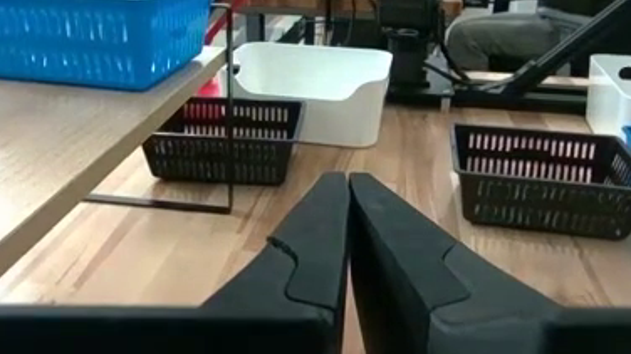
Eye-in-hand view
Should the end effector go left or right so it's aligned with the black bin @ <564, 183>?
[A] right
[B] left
A
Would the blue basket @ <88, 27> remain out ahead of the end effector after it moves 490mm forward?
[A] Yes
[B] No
B
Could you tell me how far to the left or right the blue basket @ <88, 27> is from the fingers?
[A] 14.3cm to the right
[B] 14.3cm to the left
B
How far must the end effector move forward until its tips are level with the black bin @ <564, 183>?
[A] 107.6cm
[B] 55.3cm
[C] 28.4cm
C
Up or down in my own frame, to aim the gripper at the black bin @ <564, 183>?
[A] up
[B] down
B
